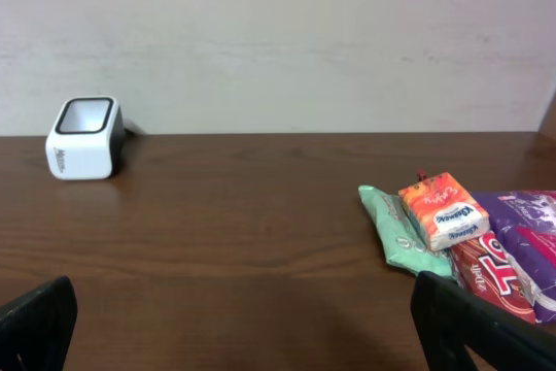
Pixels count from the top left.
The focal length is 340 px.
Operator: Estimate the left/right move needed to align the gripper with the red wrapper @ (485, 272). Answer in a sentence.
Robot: Centering the tool tip on the red wrapper @ (485, 272) calls for a sideways translation of 0.208 m to the right.
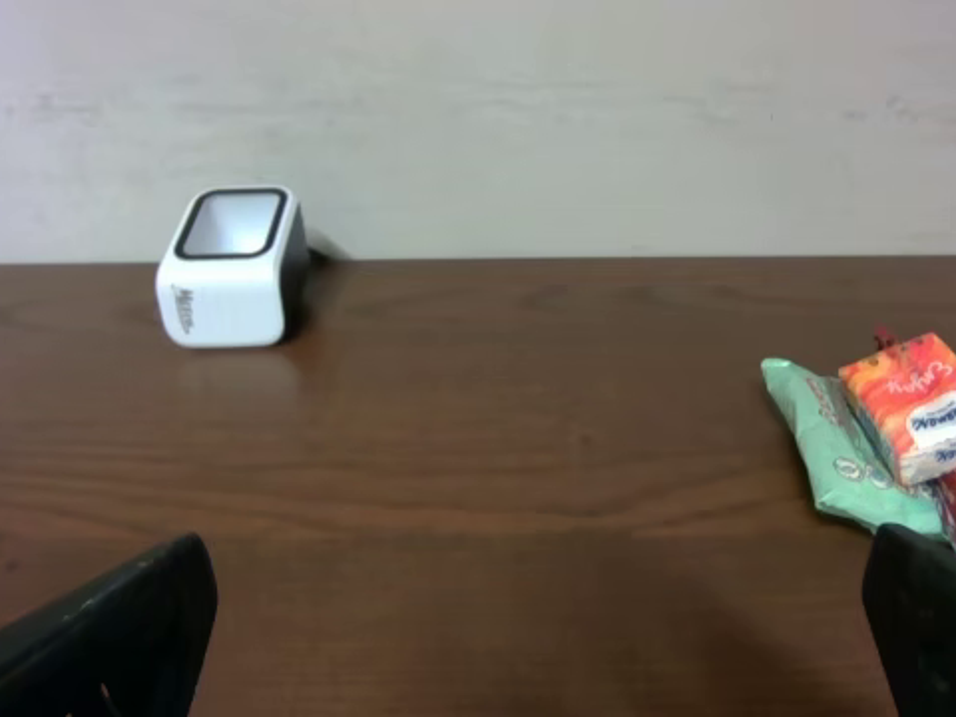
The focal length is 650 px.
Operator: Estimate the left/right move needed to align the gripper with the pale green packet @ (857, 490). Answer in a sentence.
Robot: Centering the tool tip on the pale green packet @ (857, 490) calls for a sideways translation of 0.157 m to the right.
